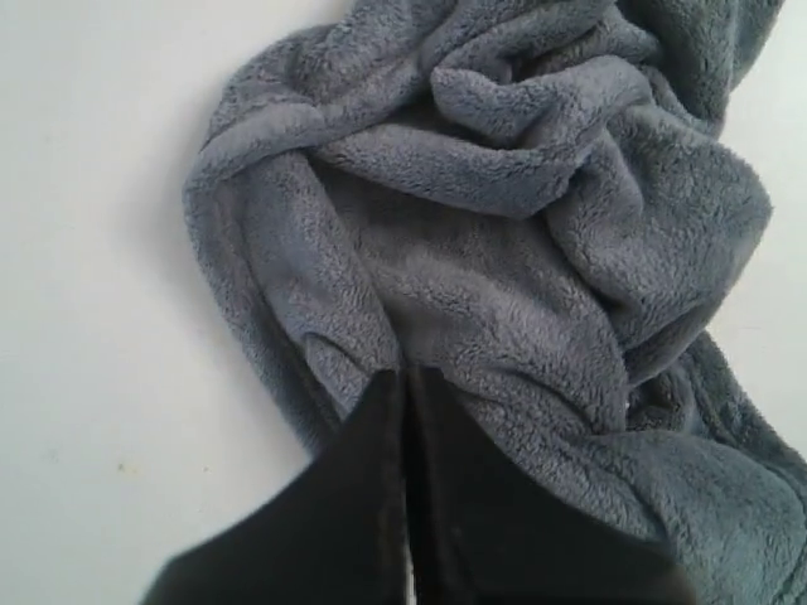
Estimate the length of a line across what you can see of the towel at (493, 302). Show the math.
True span ~ 20.2 cm
Edges: (218, 302), (720, 302)
Span in pixels = 720 - 218 = 502 px
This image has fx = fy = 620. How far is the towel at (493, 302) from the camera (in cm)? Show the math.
Distance = focal length * true span / span in pixels = 620 * 20.2 / 502 = 24.9 cm
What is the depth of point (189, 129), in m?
0.30
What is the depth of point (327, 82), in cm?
27.8
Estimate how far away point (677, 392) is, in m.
0.26
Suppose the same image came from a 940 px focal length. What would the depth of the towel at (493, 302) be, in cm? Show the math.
Distance = focal length * true span / span in pixels = 940 * 20.2 / 502 = 37.8 cm
